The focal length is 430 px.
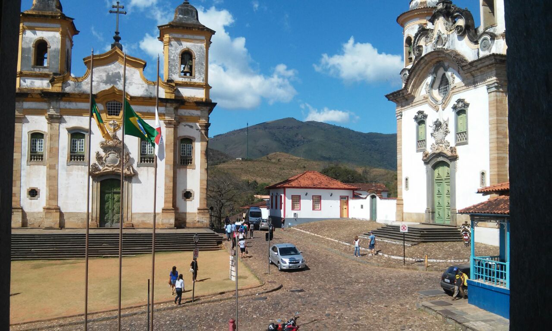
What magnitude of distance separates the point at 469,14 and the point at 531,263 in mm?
28352

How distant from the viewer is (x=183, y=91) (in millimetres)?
30031

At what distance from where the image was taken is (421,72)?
2853 cm

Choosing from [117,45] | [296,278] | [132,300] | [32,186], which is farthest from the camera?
[117,45]

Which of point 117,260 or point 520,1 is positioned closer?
point 520,1

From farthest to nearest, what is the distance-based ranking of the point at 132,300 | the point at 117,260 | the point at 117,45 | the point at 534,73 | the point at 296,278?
the point at 117,45, the point at 117,260, the point at 296,278, the point at 132,300, the point at 534,73

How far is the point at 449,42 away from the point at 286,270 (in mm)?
17563

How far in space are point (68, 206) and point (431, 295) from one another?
74.2 feet

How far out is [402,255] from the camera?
71.8ft

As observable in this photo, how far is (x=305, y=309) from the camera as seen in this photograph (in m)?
13.3

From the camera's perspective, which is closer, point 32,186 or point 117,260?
point 117,260

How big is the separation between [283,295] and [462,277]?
592cm

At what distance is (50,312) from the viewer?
13.5m

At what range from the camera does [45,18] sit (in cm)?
2866

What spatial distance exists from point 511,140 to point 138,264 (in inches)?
856

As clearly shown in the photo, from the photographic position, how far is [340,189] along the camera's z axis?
1625 inches

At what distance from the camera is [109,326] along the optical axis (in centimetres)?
1247

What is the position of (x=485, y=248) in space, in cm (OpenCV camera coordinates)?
(1030, 406, 2138)

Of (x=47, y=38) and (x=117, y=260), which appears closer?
(x=117, y=260)

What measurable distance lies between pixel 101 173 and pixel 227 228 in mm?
8861

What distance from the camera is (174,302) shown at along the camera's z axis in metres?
14.6

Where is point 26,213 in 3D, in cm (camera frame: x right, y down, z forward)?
(-1555, 303, 2712)

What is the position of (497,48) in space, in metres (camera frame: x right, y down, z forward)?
(11.83, -6.27, 23.17)
